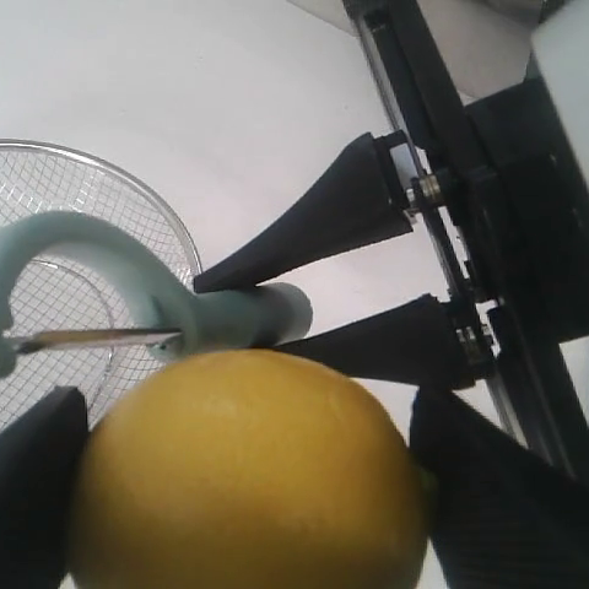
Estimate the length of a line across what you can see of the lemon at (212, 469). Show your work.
Physical size ≈ 5.6 cm
Endpoints: (80, 469), (417, 469)
Size in pixels = 417 - 80 = 337 px
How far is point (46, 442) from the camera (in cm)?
9.6
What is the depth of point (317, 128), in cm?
55.2
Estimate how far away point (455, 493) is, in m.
0.099
